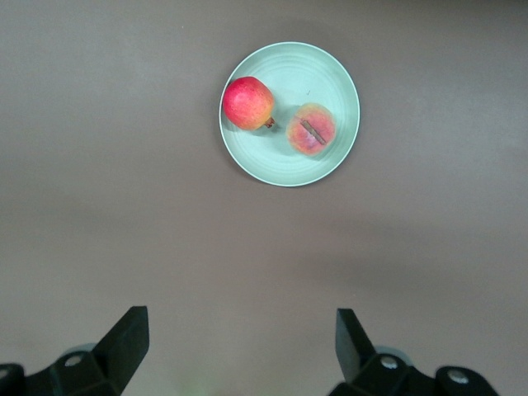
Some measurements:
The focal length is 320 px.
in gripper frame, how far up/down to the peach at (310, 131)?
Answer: up by 12.3 cm
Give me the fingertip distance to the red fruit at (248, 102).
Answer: roughly 35.6 cm
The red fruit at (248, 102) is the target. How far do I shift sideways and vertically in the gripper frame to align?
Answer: left by 1.1 cm and up by 16.3 cm
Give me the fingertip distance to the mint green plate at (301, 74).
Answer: roughly 44.4 cm
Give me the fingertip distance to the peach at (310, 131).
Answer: roughly 35.7 cm
